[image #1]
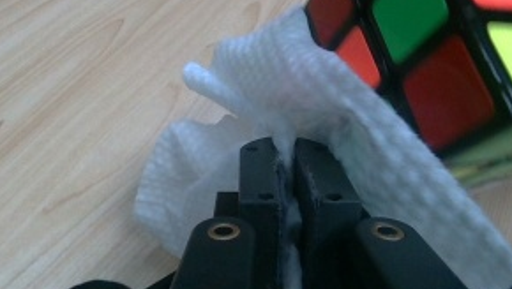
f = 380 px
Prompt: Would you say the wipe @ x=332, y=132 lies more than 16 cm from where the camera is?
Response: No.

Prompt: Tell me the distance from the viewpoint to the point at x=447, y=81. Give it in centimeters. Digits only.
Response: 6.7

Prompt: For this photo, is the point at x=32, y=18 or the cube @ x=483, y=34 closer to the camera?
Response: cube @ x=483, y=34

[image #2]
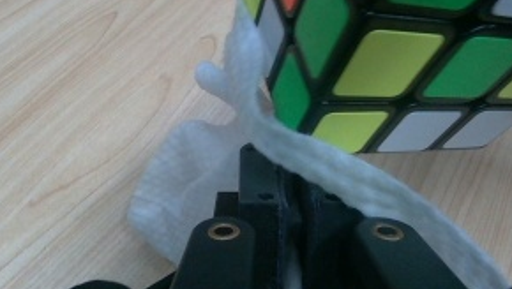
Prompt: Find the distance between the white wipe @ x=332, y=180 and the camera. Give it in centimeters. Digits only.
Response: 7.8

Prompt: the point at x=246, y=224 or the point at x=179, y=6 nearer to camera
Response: point at x=246, y=224

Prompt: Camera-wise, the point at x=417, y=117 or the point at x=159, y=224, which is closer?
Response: point at x=417, y=117

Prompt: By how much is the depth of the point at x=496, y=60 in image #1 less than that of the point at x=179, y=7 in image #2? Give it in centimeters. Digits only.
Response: 19.6

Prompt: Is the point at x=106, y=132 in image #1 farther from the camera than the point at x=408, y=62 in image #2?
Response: Yes.

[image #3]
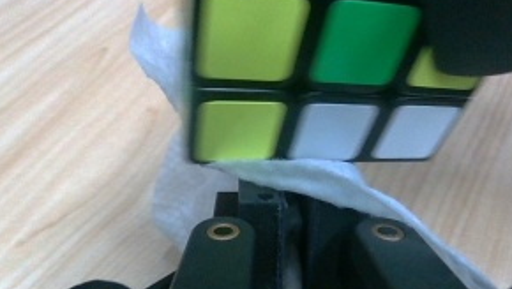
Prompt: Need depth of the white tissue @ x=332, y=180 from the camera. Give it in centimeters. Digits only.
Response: 9.1

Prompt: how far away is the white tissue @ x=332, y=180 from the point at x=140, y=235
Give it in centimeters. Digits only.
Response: 11.8

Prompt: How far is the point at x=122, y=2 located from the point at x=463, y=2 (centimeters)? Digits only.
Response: 28.0

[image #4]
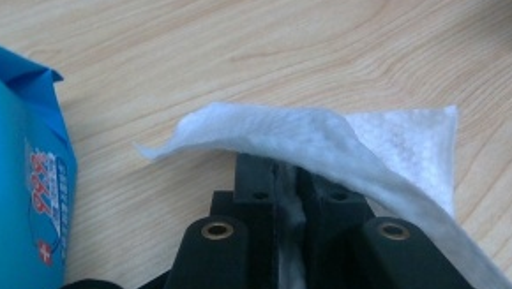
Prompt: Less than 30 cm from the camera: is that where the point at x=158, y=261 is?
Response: Yes.

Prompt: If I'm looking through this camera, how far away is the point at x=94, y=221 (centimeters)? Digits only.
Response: 13.4

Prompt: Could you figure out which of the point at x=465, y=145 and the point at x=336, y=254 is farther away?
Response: point at x=465, y=145

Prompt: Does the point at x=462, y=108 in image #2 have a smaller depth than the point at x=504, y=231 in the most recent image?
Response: Yes.

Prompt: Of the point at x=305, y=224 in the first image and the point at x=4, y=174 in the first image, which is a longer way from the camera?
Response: point at x=4, y=174 in the first image

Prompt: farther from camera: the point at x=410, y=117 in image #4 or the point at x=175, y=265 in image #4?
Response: point at x=410, y=117 in image #4

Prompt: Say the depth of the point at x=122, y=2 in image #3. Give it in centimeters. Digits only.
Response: 28.2

